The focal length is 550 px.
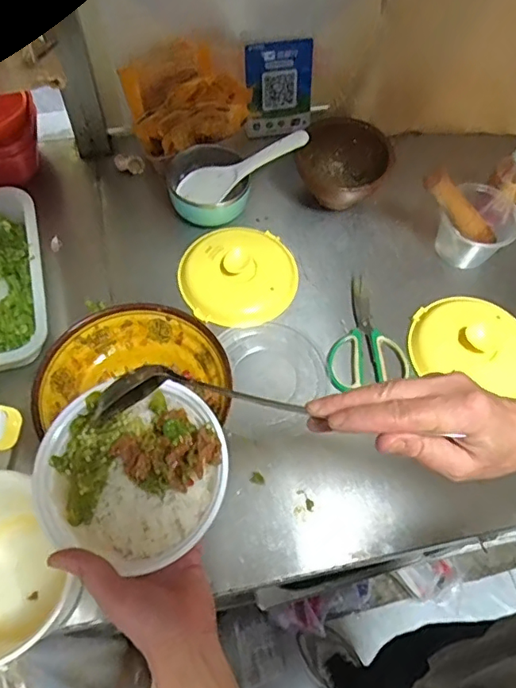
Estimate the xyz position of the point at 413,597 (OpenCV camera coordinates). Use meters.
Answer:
(0.359, 0.585, 1.267)

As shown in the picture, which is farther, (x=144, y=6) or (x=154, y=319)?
(x=144, y=6)

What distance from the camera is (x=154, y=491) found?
0.471 metres

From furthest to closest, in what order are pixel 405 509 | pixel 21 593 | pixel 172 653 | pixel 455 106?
pixel 455 106 > pixel 405 509 > pixel 21 593 > pixel 172 653

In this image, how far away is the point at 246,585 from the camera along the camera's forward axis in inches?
24.55

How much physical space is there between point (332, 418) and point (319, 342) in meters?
0.415

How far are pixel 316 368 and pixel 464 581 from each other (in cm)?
85.9

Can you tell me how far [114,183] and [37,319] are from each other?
339 millimetres

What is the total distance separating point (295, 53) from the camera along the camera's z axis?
88.9 centimetres

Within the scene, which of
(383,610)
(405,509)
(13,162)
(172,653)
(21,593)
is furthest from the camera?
(383,610)

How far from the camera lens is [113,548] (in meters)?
0.462

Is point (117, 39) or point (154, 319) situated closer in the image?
point (154, 319)

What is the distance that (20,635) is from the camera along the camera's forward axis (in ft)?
1.941

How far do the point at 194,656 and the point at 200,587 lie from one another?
5.2 centimetres

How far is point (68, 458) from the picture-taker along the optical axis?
48.1 centimetres

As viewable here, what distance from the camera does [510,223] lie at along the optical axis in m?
0.800

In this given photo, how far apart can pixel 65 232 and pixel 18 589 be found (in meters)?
0.597

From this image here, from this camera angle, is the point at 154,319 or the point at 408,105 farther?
the point at 408,105

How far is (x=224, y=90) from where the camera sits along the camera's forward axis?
0.846m

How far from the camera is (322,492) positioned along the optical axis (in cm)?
66.2

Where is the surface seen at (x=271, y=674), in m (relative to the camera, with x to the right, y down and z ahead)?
(0.031, 0.741, 1.227)

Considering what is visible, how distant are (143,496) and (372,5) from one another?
2.439 feet

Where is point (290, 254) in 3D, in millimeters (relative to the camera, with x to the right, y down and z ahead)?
(50, -136, 835)
